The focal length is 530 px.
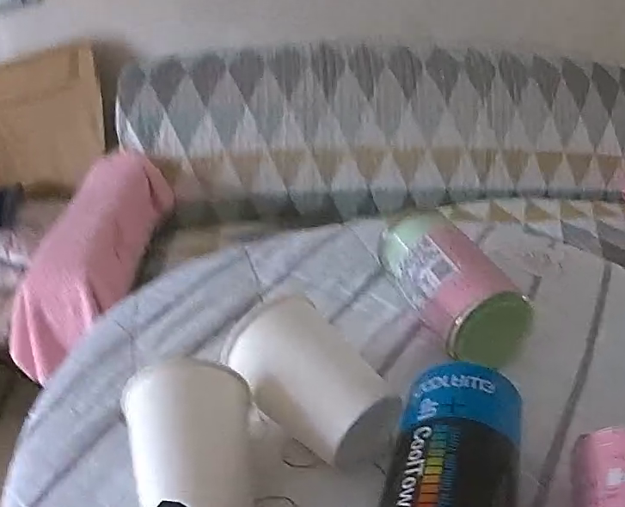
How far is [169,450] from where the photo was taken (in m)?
0.225

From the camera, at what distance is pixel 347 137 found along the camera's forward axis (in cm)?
133.7

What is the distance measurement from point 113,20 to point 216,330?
1.283 metres

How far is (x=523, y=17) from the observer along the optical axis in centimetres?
142.1

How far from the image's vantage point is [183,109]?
4.228ft

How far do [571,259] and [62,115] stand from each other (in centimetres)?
134.2

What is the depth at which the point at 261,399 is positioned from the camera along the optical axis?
0.917ft

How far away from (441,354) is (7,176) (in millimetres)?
1446

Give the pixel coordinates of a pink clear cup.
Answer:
(618, 501)

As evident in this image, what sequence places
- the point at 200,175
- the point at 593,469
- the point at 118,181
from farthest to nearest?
the point at 200,175
the point at 118,181
the point at 593,469

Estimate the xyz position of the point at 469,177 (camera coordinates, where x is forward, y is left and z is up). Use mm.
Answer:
(1383, -415, 214)

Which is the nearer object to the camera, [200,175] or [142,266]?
[142,266]

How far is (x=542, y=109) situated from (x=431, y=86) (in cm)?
32.7

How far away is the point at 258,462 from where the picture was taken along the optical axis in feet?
0.919

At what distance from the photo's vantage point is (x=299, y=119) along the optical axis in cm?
131.9

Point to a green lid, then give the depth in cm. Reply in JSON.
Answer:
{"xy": [493, 328], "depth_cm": 32.0}

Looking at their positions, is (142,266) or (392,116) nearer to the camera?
(142,266)

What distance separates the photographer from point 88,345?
38.5 cm

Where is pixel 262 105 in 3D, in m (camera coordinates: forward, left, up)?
(1.308, 0.135, 0.376)
